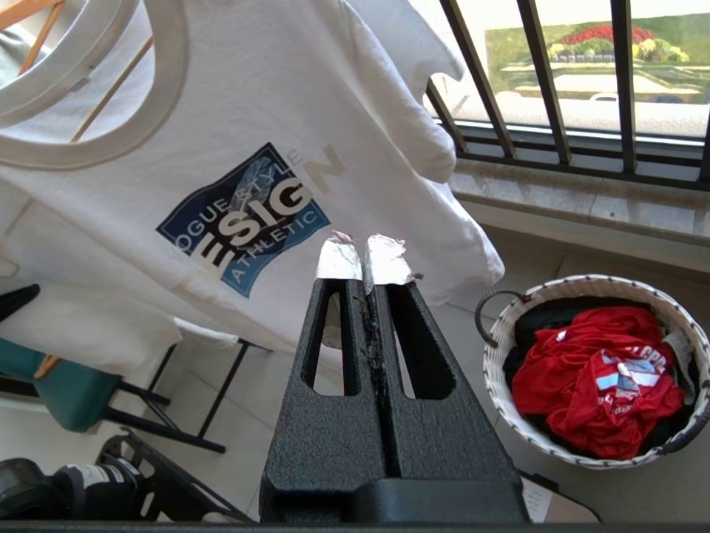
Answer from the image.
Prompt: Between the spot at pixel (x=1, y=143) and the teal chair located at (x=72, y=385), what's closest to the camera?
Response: The spot at pixel (x=1, y=143)

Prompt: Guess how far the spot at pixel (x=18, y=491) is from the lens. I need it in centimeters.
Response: Around 47.7 centimeters

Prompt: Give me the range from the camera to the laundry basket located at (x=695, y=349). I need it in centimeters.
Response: Around 86.0 centimeters

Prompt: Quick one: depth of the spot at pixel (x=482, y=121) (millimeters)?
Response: Around 1213 millimeters

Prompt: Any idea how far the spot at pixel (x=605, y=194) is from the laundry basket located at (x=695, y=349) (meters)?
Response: Around 0.363 meters

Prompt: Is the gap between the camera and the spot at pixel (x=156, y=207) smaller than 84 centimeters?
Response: Yep

